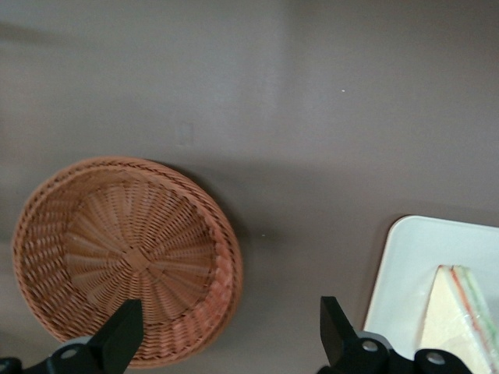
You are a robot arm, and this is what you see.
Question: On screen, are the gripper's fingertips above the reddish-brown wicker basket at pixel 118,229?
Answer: No.

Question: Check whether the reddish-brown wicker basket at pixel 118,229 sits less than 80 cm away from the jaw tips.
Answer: Yes.

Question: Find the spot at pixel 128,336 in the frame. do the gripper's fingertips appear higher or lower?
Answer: Higher.

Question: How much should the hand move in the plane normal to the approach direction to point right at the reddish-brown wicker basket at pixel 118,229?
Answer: 17.1 cm to the left, 4.2 cm down.

